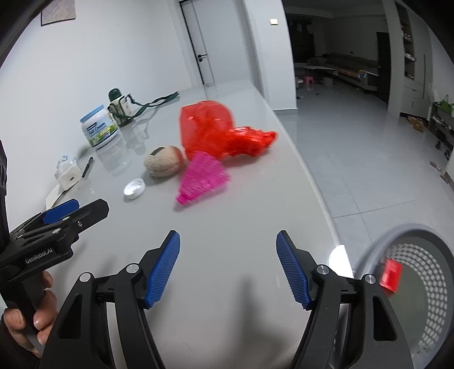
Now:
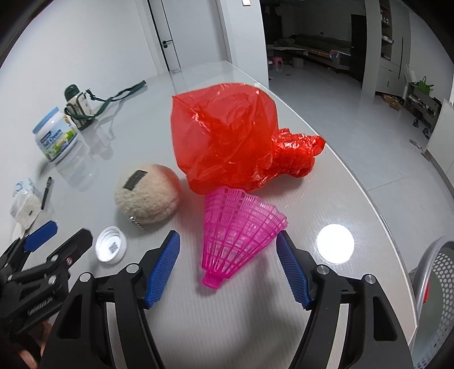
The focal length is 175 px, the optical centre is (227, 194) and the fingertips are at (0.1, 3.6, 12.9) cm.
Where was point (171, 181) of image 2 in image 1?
[177, 154]
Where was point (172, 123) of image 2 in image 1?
[181, 122]
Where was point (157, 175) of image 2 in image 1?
[170, 149]
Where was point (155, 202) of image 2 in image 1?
[165, 162]
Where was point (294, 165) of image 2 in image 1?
[245, 146]
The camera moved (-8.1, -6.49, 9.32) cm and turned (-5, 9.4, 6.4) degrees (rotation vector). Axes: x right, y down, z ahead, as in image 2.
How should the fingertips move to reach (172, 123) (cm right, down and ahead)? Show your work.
Match in image 1: (181, 122)
Lens distortion: too large to triangulate
Depth ≈ 13.1 cm
Right of the camera ≈ -4.6 cm
Down from the camera ≈ -5.8 cm
Offset = (right, down, depth) - fingertips = (-4.6, -5.8, 13.1) - (0.1, 3.6, 12.9) = (-4.7, -9.4, 0.2) cm
Would closing now pinch that exact spot? no
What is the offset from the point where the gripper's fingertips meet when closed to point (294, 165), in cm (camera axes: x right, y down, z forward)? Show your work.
Match in image 1: (245, 146)
Lens distortion: small
With the camera's turn undone = (245, 146) rotated by (5, -9.4, -6.4) degrees = (210, 129)
Shift in x = 210 - 294 = -84 px
Pixels from centre = 210 - 227 = -17 px
Depth = (focal length × move right - pixels from centre × move ahead) / shift = (175 × (-8.1) - (-17) × 9.32) / (-84) = (-1417.5 - (-158.44)) / (-84) = -1259.06 / (-84) = 15.0 cm
Right of the camera ≈ 6.1 cm
Down from the camera ≈ -2.6 cm
Offset = (right, down, depth) - fingertips = (6.1, -2.6, 15.0) - (0.1, 3.6, 12.9) = (6.0, -6.2, 2.1) cm
Would closing now pinch that exact spot? no
